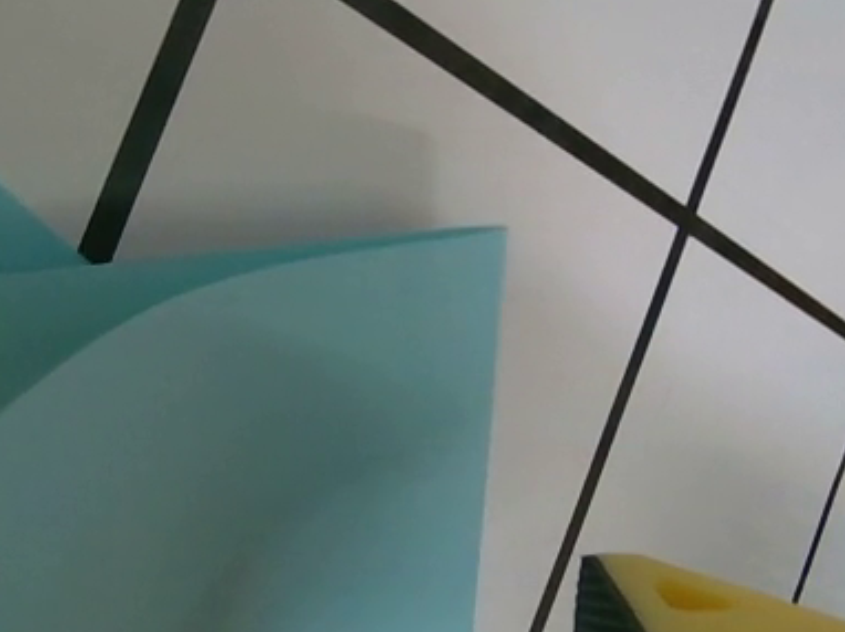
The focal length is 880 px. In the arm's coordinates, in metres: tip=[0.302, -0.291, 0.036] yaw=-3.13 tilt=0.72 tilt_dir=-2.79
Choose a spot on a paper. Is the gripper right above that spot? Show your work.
Paper: at (255, 467)
Going straight down, the gripper lands at: (290, 509)
Gap right in the picture ≈ -0.004 m
Gap up in the picture ≈ 0.007 m
Picture right, in the arm's axes = (cos(yaw), sin(yaw)) = (cos(-3.13), sin(-3.13)) = (-1.000, -0.012)
Picture up, in the arm's axes = (-sin(yaw), cos(yaw)) = (0.012, -1.000)
Move = gap right · picture right + gap up · picture up = -0.004 · (-1.000, -0.012) + 0.007 · (0.012, -1.000) = (0.004, -0.007) m
Goal = tip + move = (0.302, -0.291) + (0.004, -0.007) = (0.306, -0.298) m
Length of the move = √(0.004² + (-0.007)²) = 0.008 m
Lined up (within 0.02 m)? 0.008 < 0.02, so yes
